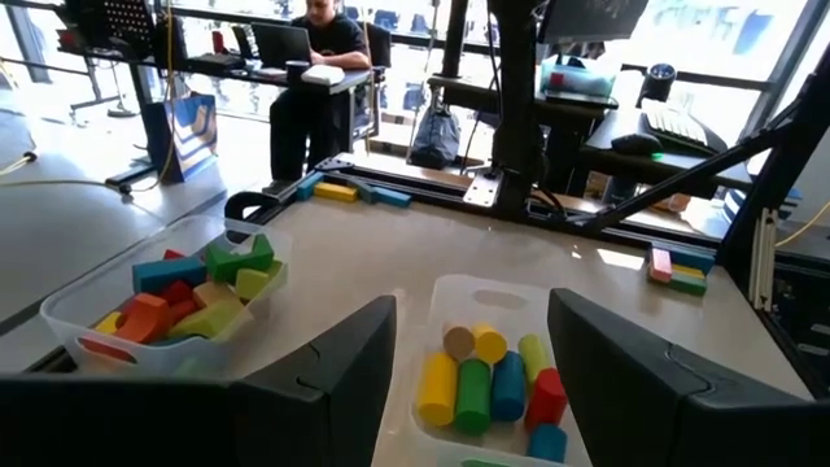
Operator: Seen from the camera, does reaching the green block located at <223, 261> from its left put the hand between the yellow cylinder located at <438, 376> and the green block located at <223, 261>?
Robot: no
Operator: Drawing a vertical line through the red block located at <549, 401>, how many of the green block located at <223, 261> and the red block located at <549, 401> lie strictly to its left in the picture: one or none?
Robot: one
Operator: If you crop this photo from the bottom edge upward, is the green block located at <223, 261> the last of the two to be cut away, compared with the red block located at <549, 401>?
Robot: yes
